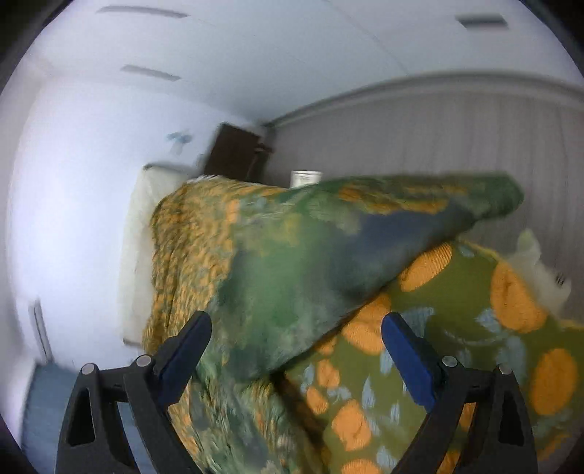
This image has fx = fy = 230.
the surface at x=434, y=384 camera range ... 5.5 centimetres
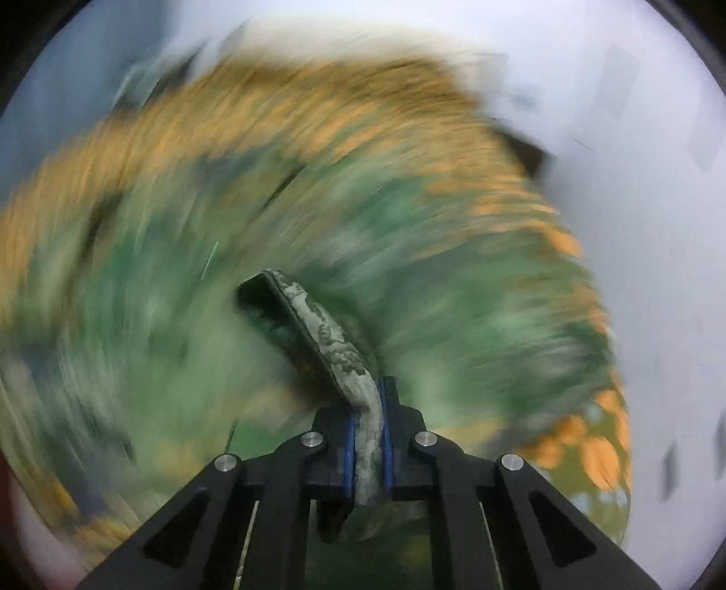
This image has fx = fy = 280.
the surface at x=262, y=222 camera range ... 30.2 centimetres
